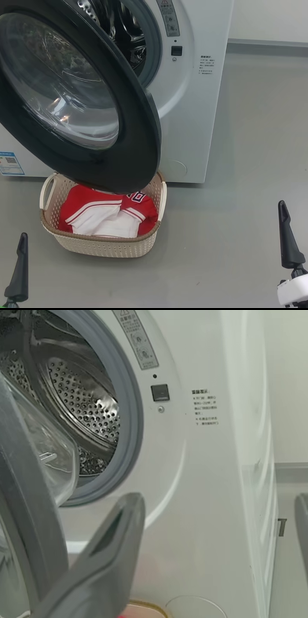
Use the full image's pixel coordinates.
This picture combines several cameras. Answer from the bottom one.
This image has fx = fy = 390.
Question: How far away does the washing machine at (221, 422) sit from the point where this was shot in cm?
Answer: 48.5 centimetres

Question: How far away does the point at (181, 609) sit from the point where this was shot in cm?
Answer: 63.1 centimetres

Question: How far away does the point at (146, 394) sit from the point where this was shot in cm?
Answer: 52.6 centimetres

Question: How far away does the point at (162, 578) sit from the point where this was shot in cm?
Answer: 61.3 centimetres

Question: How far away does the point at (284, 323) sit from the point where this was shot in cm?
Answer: 99.1 centimetres

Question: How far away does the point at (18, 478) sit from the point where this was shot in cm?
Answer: 29.9 centimetres

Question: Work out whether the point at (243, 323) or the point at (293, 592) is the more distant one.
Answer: The point at (293, 592)

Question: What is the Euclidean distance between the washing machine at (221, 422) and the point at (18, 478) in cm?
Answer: 26.9 centimetres

